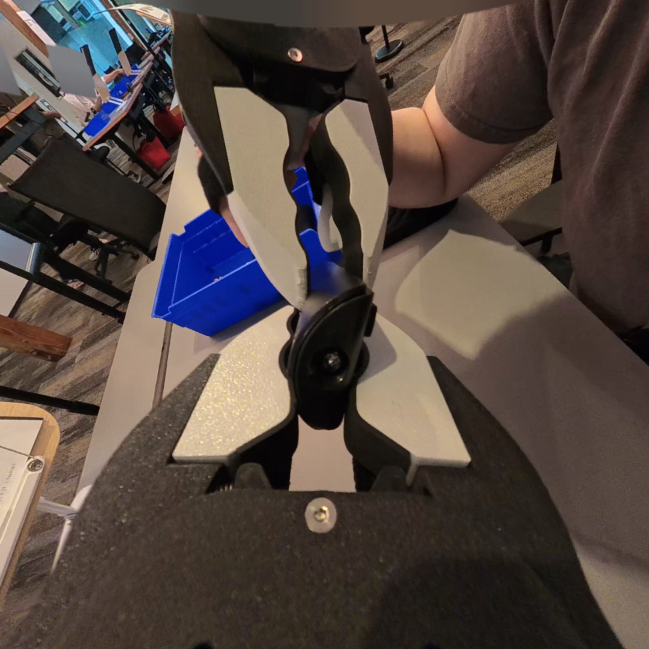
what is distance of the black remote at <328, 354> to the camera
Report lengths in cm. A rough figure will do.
About 8 cm.
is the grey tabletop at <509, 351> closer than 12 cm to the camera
Nope.
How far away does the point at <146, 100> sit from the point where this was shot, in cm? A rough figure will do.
It's roughly 419 cm from the lens.
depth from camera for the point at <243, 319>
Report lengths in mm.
I'd say 479 mm.
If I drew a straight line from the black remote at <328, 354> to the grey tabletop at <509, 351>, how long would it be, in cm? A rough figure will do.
Best guess: 27 cm.
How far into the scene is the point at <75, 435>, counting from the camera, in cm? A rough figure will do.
Around 182 cm.
